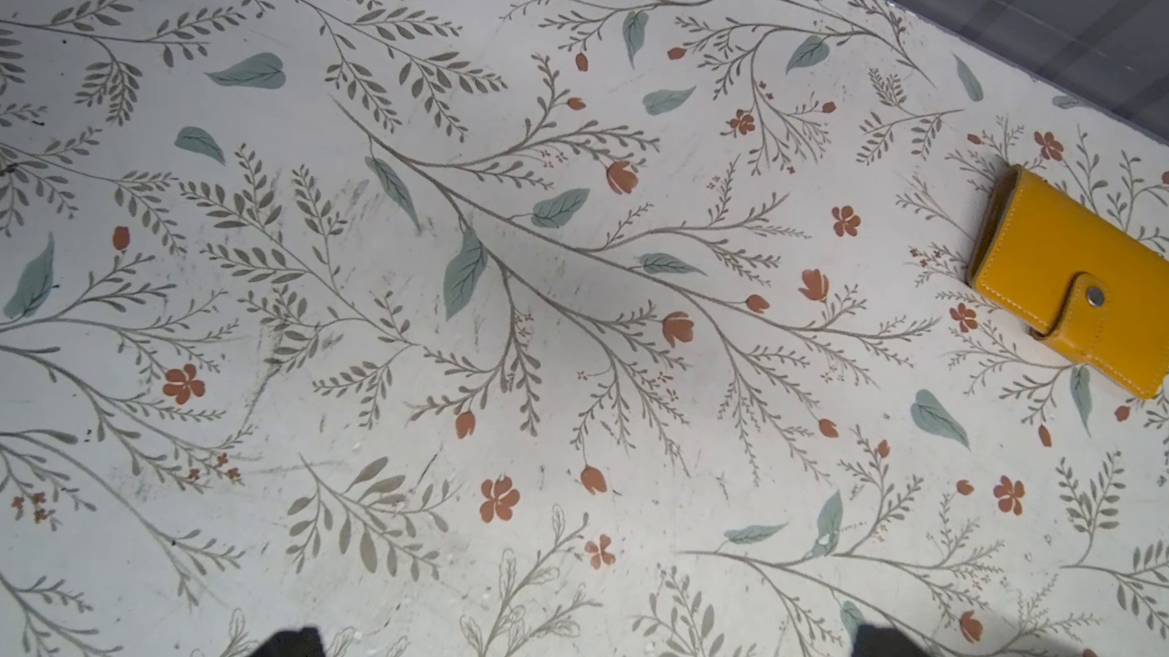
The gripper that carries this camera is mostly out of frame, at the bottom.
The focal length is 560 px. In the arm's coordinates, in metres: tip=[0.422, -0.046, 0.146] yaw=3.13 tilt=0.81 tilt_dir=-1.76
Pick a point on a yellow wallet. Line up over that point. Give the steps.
Yellow wallet: pixel (1100, 295)
Spot straight below the gripper: (519, 592)
Error right in the image ~ 0.279 m
Error up in the image ~ 0.123 m
Image right, in the arm's axes = (cos(yaw), sin(yaw)) = (cos(3.13), sin(3.13)) = (-1.000, 0.012)
Image up, in the arm's axes = (-sin(yaw), cos(yaw)) = (-0.012, -1.000)
Move = error right * image right + error up * image up = 0.279 * (-1.000, 0.012) + 0.123 * (-0.012, -1.000) = (-0.280, -0.120) m
Target = tip + move = (0.422, -0.046) + (-0.280, -0.120) = (0.142, -0.166) m
Length of the move = sqrt((-0.280)**2 + (-0.120)**2) = 0.305 m
Lined up to begin with (within 0.02 m)? 0.305 >= 0.02, so no
